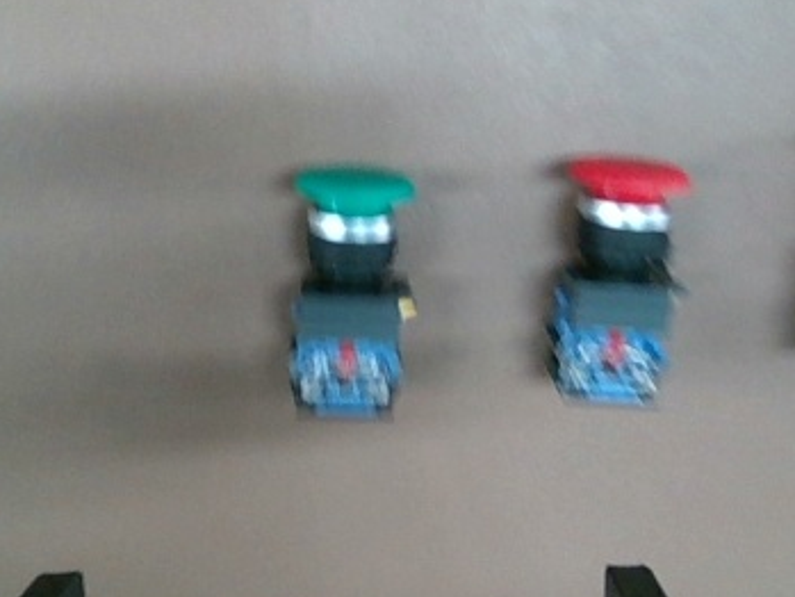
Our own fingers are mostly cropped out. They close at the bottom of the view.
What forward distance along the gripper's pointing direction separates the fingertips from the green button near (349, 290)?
12.6 cm
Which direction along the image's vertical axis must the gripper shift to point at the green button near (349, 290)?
up
